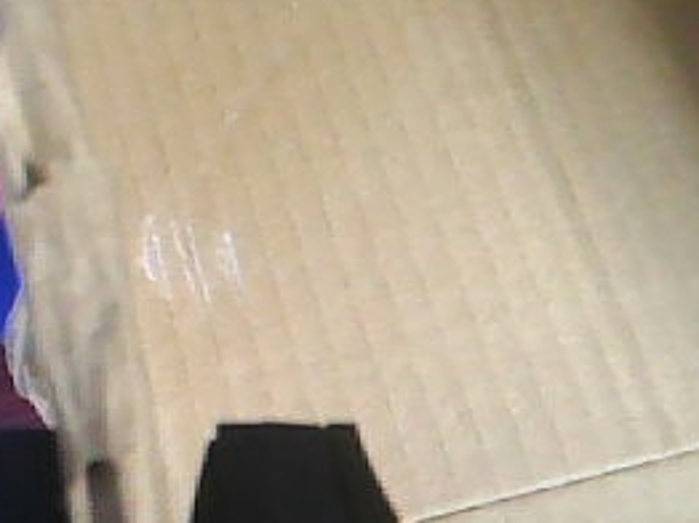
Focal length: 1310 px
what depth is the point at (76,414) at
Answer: roughly 0.099 m
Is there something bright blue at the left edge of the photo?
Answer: Yes, a bit of bright blue shows at the left edge.
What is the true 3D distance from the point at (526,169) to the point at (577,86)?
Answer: roughly 0.027 m
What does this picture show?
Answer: A close, slightly blurry view of a brown cardboard surface with faint ridges and a few shiny marks, with dark shapes along the bottom edge.
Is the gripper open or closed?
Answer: It looks open.
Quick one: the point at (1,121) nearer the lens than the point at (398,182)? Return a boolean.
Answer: true
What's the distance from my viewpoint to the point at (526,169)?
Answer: roughly 0.330 m
